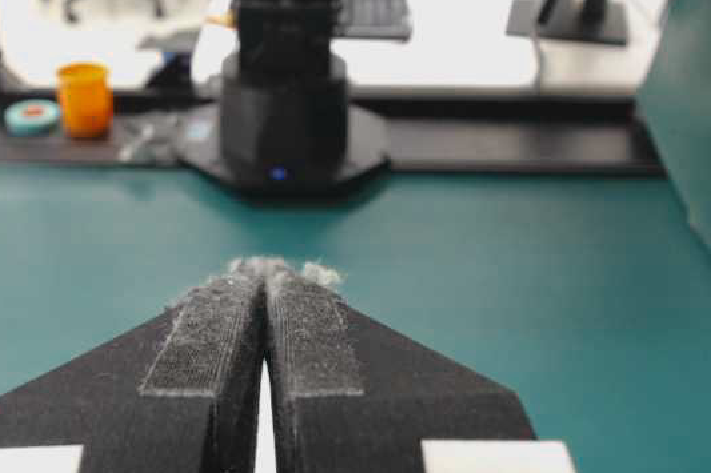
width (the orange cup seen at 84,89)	58 mm
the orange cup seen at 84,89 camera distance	940 mm
